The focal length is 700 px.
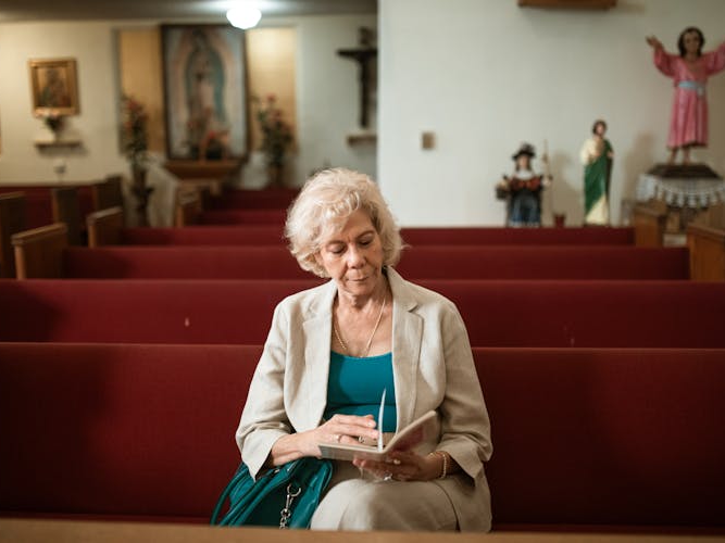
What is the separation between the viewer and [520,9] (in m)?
6.05

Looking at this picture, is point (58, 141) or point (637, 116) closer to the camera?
point (637, 116)

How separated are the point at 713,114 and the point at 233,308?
16.7 ft

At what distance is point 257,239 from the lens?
4.14m

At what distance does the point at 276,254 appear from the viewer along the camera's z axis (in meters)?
3.29

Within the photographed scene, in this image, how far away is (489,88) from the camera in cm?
617

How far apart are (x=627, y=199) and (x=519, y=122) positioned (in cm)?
117

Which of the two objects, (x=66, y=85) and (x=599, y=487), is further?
(x=66, y=85)

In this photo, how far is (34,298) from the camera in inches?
104

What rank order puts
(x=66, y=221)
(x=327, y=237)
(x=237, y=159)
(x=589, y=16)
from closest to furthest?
(x=327, y=237) → (x=66, y=221) → (x=589, y=16) → (x=237, y=159)

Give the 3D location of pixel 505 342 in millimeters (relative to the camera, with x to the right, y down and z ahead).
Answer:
(507, 252, 2493)

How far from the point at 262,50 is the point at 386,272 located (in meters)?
8.07

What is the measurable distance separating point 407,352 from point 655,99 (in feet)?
17.2

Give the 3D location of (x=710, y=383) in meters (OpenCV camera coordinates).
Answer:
(0.91, 0.29, 1.85)

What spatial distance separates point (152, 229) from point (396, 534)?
344 centimetres

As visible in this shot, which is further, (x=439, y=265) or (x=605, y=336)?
(x=439, y=265)

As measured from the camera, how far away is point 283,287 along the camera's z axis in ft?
8.53

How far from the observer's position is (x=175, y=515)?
1912 mm

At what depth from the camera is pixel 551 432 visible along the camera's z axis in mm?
1880

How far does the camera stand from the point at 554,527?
6.01ft

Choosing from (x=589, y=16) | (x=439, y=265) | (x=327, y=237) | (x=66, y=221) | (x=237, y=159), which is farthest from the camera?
(x=237, y=159)

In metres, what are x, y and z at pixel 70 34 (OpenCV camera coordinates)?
(-3.93, -3.19, 9.43)

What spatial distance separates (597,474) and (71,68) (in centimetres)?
949
